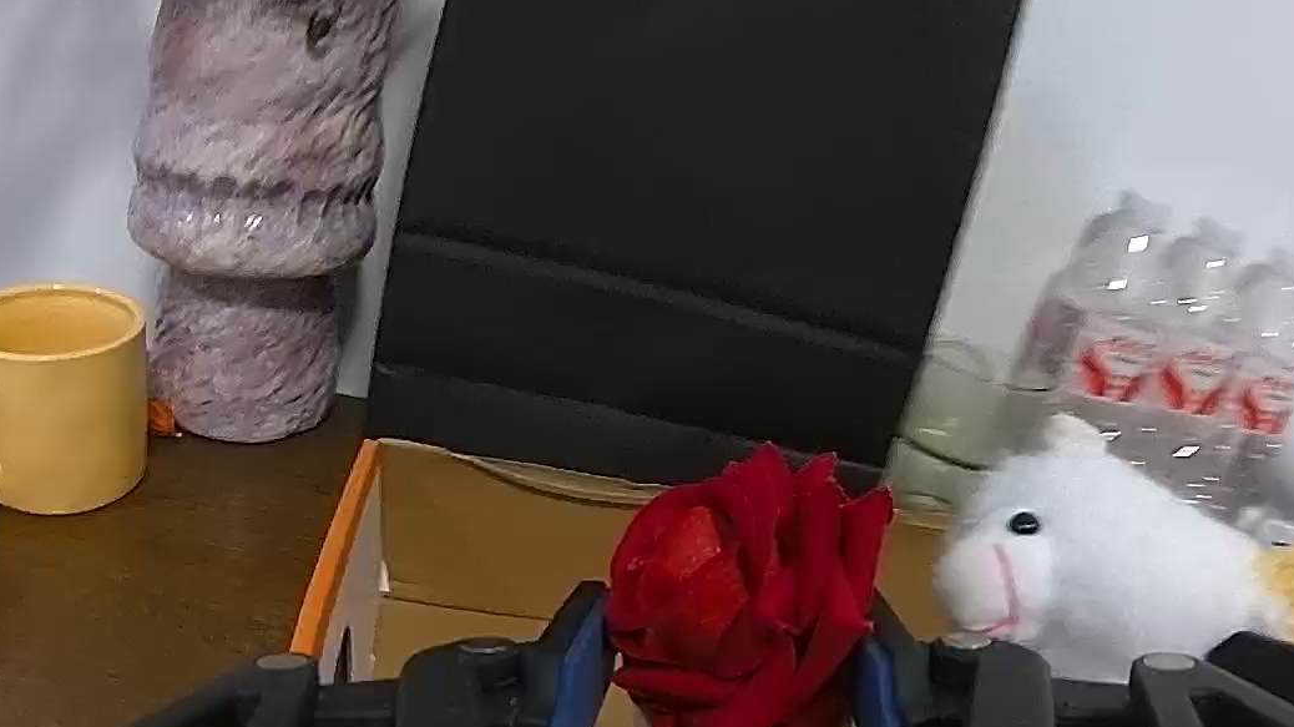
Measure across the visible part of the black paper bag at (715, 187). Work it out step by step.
True span ≈ 24.8 cm
Edges: (419, 113), (956, 248)
Span in the image = √((956 - 419)² + (248 - 113)²) = 554 px
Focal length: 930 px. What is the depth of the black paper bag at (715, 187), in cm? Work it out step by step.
Depth = focal length × true span / span in the image = 930 × 24.8 / 554 = 41.6 cm
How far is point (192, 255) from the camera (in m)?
0.374
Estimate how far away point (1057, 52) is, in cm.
50.1
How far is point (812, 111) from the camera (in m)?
0.397
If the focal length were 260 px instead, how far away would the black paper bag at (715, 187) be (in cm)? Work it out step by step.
Depth = focal length × true span / span in the image = 260 × 24.8 / 554 = 11.6 cm
